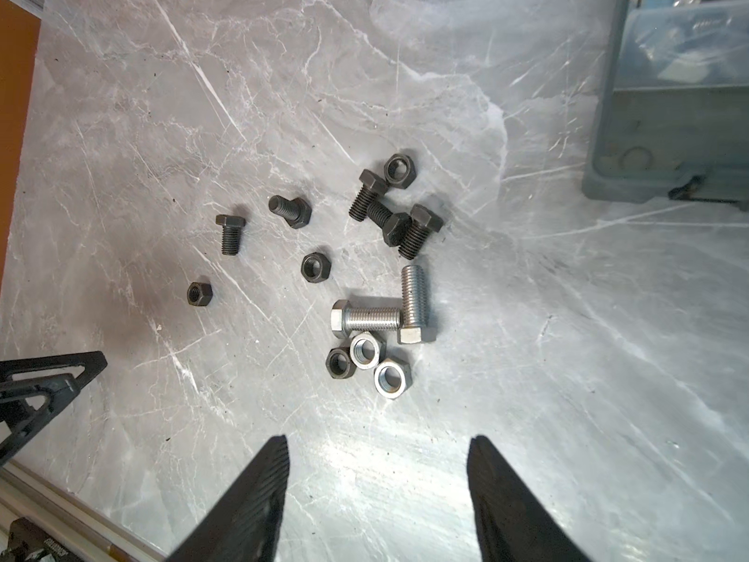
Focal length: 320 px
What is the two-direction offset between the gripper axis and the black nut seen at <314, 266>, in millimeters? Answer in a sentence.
It's 50mm left and 25mm down.
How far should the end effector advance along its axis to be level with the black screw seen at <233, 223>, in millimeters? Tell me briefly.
210mm ahead.
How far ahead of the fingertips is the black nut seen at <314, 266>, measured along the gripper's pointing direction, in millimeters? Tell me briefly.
174mm forward.
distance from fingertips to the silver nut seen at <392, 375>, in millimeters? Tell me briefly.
Roughly 131mm.
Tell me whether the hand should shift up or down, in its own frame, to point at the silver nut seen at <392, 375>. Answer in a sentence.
Go down.
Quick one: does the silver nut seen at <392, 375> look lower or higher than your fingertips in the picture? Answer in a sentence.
The silver nut seen at <392, 375> is higher in the picture.
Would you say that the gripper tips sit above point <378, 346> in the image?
No.
